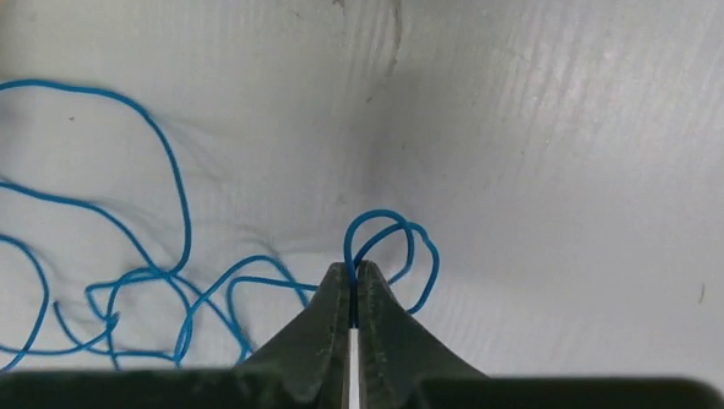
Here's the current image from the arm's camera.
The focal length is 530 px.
Q: Tell me the distance from the viewpoint to point [562, 343].
A: The depth is 18 cm.
Q: Where along the depth axis is point [254, 241], counting from the camera?
A: Roughly 18 cm from the viewpoint.
Q: Point [597, 195] and point [533, 116]: distance?
A: Around 3 cm, point to point.
